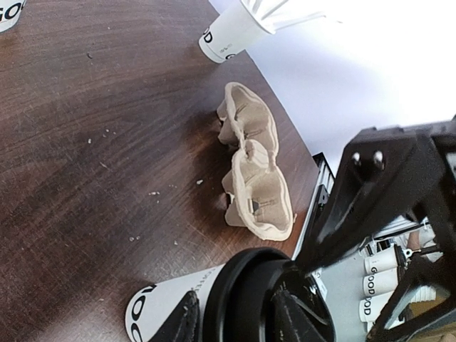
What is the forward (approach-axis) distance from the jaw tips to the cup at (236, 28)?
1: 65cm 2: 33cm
2
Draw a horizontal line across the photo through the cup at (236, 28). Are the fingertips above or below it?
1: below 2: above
1
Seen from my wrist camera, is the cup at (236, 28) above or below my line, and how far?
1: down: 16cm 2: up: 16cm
2
